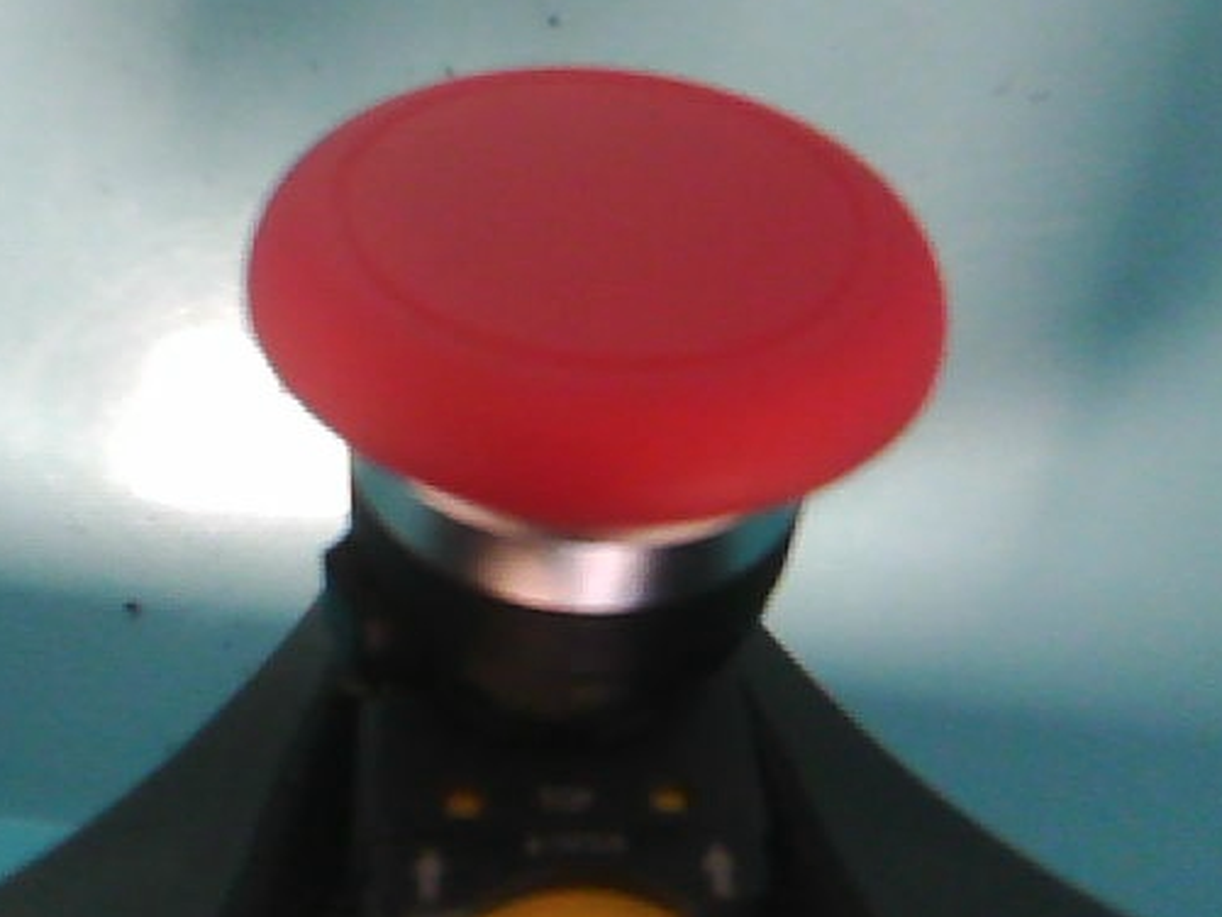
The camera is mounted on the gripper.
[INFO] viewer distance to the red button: 7.1cm
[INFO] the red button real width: 4.2cm
